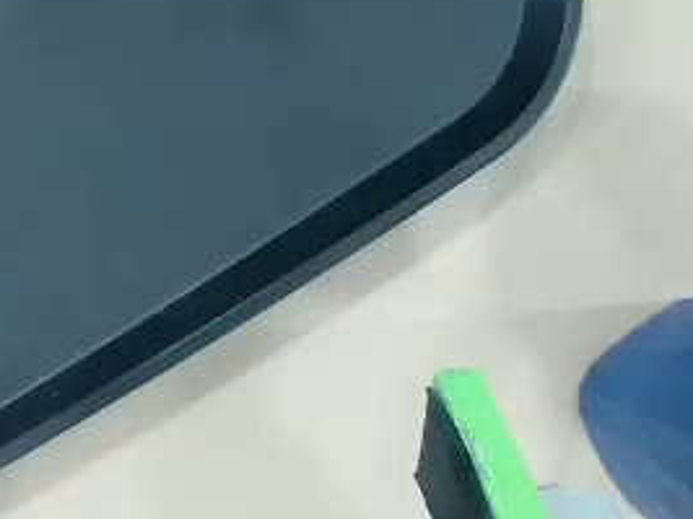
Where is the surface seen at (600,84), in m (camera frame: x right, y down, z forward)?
(0.075, -0.048, 0.263)

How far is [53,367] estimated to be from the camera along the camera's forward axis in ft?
0.807

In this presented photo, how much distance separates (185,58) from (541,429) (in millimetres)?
143

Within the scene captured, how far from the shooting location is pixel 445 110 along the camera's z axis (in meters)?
0.255

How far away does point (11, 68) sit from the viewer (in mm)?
244

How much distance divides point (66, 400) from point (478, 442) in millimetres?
148

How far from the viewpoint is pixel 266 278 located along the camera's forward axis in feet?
0.791

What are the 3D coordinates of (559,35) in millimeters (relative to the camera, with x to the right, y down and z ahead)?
(59, -59, 247)

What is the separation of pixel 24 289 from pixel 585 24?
0.175 m

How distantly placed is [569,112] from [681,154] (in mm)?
37

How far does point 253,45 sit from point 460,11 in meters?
0.059

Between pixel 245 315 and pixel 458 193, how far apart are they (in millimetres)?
68

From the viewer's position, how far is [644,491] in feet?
0.711

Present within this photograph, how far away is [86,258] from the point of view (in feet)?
0.808

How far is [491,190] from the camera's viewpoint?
0.260m

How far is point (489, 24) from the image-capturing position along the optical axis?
0.839 feet

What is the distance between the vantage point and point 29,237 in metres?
0.245

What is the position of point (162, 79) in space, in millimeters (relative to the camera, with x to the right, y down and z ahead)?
(-50, -49, 248)
